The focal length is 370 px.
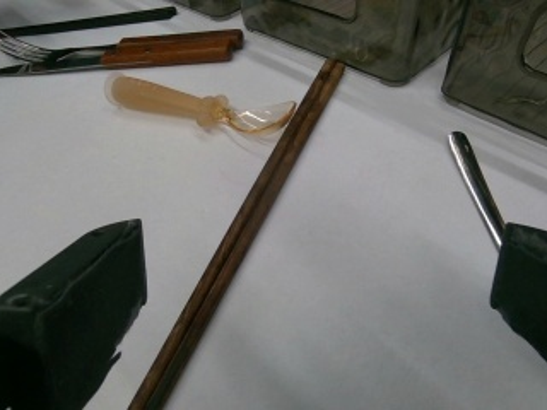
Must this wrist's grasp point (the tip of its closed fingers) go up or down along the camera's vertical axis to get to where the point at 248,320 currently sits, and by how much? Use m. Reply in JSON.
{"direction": "down", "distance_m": 0.036}

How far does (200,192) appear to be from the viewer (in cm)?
18.5

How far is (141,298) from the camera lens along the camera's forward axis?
0.082m

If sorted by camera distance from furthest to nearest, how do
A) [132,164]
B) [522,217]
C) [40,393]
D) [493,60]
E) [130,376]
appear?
[132,164], [493,60], [522,217], [130,376], [40,393]

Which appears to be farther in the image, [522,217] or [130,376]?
[522,217]

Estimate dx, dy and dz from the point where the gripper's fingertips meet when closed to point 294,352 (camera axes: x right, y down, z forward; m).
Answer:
(-0.003, 0.045, 0.016)

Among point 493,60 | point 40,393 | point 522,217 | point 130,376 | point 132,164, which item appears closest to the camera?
point 40,393

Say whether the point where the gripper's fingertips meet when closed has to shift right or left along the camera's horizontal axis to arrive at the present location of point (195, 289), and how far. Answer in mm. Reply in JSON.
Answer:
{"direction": "left", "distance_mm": 42}

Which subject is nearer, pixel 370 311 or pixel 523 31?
pixel 370 311

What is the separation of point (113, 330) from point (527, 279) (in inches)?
3.24

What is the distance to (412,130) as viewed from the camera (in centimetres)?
19.5

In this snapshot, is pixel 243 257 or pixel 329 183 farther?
pixel 329 183

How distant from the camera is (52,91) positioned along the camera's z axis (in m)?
0.272

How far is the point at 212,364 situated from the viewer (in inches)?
5.10

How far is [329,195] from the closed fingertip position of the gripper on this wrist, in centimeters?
6.4

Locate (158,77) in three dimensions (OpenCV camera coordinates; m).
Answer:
(-0.082, -0.090, 0.265)

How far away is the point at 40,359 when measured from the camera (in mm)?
55

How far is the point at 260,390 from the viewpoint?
4.80 inches

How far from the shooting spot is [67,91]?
26.7 cm

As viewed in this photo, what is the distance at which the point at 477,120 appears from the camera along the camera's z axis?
195 mm

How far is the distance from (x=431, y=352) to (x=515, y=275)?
2.28 inches

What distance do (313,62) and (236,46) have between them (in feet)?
0.203

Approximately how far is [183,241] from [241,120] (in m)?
0.085

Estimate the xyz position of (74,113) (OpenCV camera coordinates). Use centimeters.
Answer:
(-13.2, -6.1, 24.8)

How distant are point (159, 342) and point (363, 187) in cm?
10.9

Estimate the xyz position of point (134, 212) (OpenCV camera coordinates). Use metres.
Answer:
(-0.068, 0.004, 0.182)

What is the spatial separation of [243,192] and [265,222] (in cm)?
2.2
